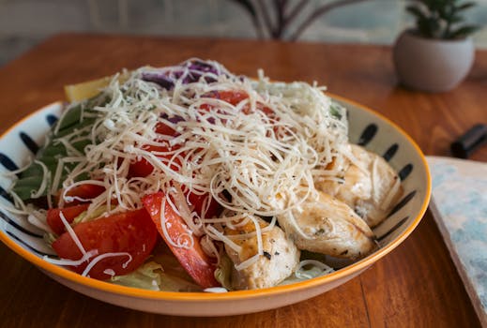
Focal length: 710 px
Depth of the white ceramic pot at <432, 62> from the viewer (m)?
0.683 m from the camera.
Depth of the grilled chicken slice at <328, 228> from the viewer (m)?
0.382 m from the camera.
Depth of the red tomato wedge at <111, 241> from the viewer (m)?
0.381 m from the camera.
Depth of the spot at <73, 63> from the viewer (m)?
0.783 m from the camera.
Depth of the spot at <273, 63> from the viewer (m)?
0.788 m from the camera.
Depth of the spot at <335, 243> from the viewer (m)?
0.383 m from the camera.
